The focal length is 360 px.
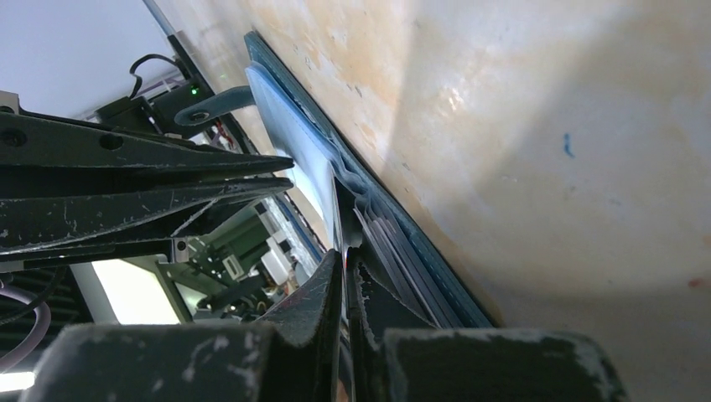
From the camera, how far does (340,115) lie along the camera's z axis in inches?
4.35

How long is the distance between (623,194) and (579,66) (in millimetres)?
16

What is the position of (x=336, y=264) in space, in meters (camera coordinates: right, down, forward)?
(-0.006, 0.020, 0.121)

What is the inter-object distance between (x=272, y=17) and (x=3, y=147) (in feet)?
0.406

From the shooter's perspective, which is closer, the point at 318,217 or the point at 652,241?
the point at 652,241

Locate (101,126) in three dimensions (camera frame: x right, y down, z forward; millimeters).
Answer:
(-119, -36, 169)

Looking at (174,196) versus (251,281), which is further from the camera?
(251,281)

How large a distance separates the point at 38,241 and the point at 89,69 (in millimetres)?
692

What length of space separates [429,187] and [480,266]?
0.023 metres

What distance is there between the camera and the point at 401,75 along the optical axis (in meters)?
0.070

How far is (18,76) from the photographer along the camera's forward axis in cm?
61.0

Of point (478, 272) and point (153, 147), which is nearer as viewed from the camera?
point (478, 272)

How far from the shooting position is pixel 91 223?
158 millimetres

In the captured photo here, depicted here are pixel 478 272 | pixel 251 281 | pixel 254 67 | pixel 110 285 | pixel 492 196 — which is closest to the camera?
pixel 492 196

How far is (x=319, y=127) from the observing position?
124 mm

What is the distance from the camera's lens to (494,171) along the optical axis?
0.062 m

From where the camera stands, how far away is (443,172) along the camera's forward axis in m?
0.078

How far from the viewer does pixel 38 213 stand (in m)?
0.149

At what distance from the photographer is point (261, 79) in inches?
5.31

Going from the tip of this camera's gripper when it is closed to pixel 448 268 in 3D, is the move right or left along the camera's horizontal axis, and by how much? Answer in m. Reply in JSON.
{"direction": "right", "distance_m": 0.031}

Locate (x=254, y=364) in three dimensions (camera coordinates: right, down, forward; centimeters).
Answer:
(-0.9, 1.5, 3.3)

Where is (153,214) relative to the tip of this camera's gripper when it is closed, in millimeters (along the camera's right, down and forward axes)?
(-89, -15, 17)

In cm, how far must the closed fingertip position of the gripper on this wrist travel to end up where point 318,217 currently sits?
13.6

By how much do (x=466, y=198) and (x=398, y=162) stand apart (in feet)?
0.079

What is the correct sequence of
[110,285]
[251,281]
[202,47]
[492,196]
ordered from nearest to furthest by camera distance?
[492,196] < [202,47] < [251,281] < [110,285]

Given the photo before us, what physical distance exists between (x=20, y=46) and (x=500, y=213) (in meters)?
0.804

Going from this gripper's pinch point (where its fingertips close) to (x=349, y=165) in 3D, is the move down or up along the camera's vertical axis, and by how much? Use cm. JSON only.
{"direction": "up", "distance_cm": 3.3}
